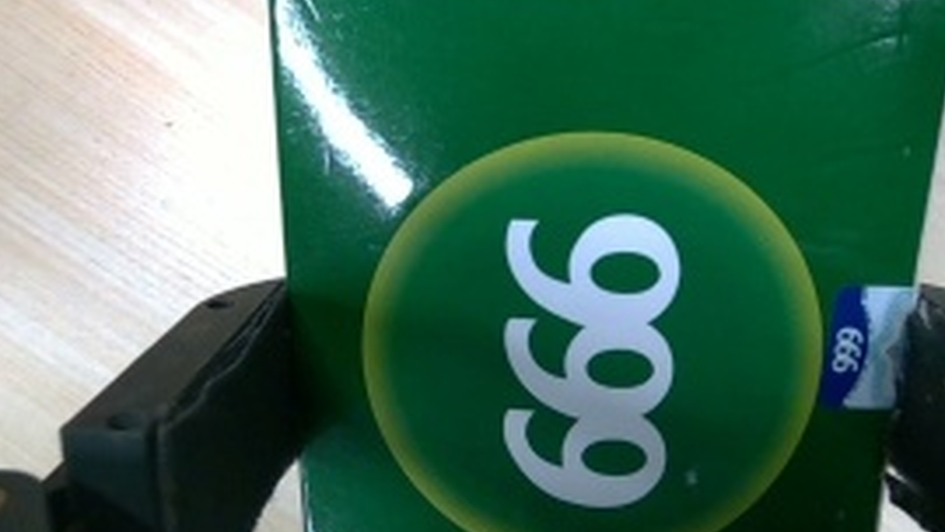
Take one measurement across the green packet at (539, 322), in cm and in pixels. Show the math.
Real span: about 6.7 cm
Edges: (291, 319), (889, 327)
Apparent span = sqrt((889 - 291)^2 + (327 - 319)^2) = 598 px
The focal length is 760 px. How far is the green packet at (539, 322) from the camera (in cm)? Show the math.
Depth = focal length * real span / apparent span = 760 * 6.7 / 598 = 8.5 cm
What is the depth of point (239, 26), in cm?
16.4
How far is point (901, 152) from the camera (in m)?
0.078
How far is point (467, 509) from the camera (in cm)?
9.0
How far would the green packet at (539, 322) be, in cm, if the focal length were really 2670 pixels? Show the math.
Depth = focal length * real span / apparent span = 2670 * 6.7 / 598 = 29.9 cm
